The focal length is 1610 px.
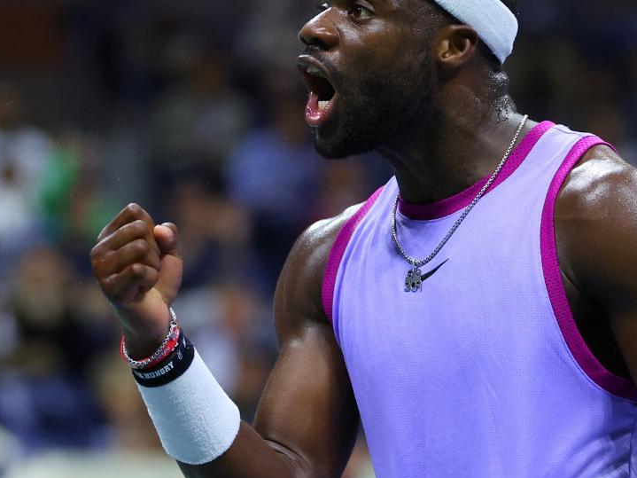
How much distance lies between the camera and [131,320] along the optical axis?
9.17ft

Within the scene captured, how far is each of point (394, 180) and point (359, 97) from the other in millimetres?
356

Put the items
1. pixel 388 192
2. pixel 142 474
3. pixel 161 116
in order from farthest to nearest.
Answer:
pixel 161 116 → pixel 142 474 → pixel 388 192

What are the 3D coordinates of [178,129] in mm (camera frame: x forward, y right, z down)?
(11988, -1039, -816)

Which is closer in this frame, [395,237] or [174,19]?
[395,237]

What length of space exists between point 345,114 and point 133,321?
1.85 feet

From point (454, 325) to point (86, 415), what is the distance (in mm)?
6754

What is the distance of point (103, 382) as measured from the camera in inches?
363

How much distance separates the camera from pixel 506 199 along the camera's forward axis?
297 cm

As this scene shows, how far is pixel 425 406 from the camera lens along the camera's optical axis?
294 centimetres

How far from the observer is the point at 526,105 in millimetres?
11596

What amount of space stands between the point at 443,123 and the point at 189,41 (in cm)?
987

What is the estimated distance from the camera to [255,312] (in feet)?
31.9

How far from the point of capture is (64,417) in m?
9.35

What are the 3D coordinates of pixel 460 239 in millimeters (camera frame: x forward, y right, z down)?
(2995, 264, 2)

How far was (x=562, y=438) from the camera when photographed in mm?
2823

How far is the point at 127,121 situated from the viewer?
501 inches

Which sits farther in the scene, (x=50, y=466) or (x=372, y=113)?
(x=50, y=466)

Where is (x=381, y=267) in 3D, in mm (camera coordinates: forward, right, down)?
(3119, 122, 55)

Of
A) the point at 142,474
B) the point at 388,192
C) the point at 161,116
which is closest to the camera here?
the point at 388,192

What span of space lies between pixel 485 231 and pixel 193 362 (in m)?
0.59

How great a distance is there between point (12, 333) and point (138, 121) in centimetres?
341

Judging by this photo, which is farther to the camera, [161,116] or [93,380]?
[161,116]
